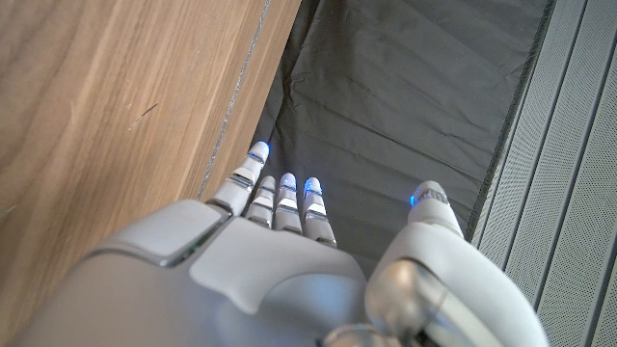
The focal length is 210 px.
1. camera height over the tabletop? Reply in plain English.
The camera is at 5.6 inches.
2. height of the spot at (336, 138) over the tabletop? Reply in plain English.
Its height is 9.5 inches.
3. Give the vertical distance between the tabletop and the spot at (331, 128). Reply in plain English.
Its height is 8.5 inches.
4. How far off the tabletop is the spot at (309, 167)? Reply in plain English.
It's 7.5 inches up.
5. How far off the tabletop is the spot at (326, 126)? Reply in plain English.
It's 7.9 inches up.
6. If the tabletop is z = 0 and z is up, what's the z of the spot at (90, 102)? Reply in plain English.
Its height is 0.0 inches.
